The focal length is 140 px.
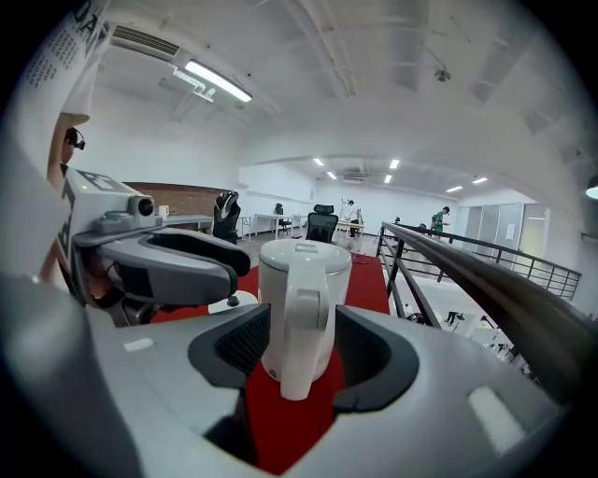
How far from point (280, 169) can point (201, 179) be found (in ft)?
9.182

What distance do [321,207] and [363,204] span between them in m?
4.297

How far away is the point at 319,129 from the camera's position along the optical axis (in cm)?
224.3

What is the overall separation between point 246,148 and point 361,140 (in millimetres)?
2767

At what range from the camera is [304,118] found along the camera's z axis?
2.316m

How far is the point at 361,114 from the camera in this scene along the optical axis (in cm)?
185.3

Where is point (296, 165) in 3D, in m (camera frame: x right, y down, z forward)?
(-0.214, -2.739, 5.091)

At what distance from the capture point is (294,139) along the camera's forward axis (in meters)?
2.508

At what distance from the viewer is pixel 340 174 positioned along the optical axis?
5.732 m

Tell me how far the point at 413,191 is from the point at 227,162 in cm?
658.8

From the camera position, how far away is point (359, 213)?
16.999 ft

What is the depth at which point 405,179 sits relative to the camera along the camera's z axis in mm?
4565

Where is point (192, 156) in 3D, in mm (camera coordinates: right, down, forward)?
(-2293, -1680, 2261)

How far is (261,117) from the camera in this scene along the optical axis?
2.698 m

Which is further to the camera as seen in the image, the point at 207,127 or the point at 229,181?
the point at 229,181

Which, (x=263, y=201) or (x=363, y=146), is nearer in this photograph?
(x=363, y=146)

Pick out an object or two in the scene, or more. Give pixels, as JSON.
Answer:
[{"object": "kettle", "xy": [302, 297]}]
